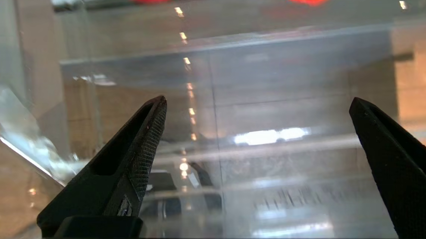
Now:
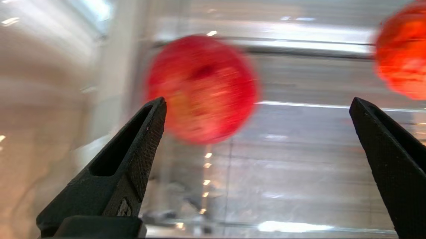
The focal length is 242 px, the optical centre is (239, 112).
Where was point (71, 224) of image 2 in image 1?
on the gripper
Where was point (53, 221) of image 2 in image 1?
on the gripper
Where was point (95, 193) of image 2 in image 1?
on the gripper
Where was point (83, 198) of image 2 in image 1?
on the gripper
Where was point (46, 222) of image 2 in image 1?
on the gripper
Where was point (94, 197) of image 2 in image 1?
on the gripper
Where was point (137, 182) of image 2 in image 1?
on the gripper
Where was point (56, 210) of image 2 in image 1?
on the gripper
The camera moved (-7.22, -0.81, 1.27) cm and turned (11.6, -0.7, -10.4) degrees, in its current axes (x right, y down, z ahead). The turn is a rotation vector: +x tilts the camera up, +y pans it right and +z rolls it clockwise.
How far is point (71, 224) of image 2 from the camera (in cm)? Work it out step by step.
In image 1: it moves with the camera, so can't triangulate
Depth ≈ 5.8 cm
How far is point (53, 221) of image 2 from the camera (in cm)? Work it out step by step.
In image 1: it moves with the camera, so can't triangulate
Depth ≈ 6.2 cm
